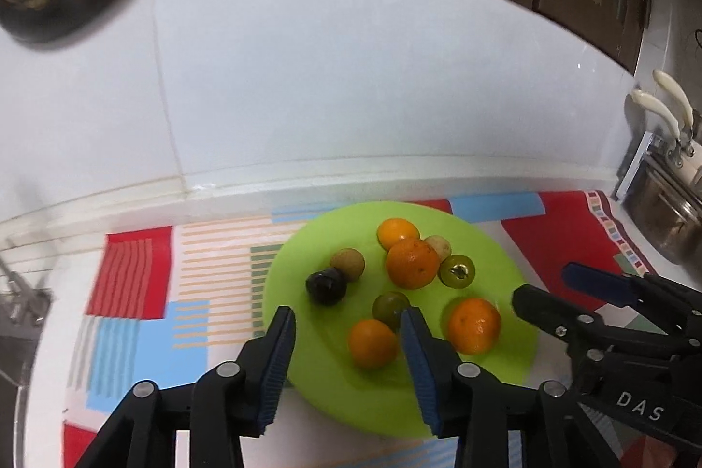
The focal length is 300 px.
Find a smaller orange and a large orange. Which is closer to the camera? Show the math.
Smaller orange: at (473, 324), depth ≈ 17.8 cm
Large orange: at (412, 265), depth ≈ 21.6 cm
Compare the depths: 17.8 < 21.6
Closer: smaller orange
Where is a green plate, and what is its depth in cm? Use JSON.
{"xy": [377, 400], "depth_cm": 15.9}
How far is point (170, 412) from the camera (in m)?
0.064
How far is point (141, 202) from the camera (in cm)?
23.5
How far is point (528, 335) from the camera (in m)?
0.186
